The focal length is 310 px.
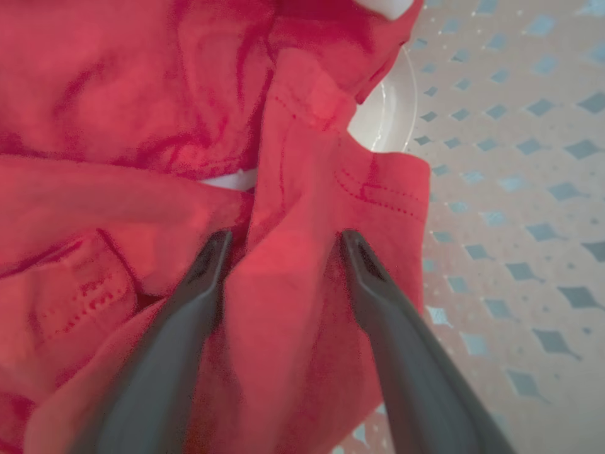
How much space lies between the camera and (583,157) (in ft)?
0.252

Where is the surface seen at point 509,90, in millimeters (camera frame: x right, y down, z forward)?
(67, -44, 97)

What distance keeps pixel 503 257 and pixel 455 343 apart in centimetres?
2.9

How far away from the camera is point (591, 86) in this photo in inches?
3.00

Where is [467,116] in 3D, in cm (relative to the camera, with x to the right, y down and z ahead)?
(6.1, -4.1, 11.1)

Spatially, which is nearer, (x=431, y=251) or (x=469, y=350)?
(x=469, y=350)

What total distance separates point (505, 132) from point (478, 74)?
26mm

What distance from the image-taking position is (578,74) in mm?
79

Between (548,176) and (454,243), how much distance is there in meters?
0.033

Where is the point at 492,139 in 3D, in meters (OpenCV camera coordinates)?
(0.064, -0.029, 0.102)

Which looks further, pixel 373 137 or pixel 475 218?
pixel 373 137

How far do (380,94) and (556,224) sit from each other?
92 mm

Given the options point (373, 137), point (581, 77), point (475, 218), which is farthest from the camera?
point (373, 137)

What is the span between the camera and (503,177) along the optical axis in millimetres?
96

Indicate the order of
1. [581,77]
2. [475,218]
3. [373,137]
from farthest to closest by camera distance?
[373,137] > [475,218] > [581,77]

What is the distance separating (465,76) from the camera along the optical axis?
0.112 metres

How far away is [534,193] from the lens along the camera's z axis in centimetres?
8.6

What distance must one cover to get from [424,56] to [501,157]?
57mm

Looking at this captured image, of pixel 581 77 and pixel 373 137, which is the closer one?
pixel 581 77

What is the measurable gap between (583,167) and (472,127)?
0.040 m

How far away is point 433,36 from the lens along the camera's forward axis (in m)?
0.118

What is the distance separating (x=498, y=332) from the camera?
3.26 inches

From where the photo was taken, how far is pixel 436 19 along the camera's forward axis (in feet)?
0.374
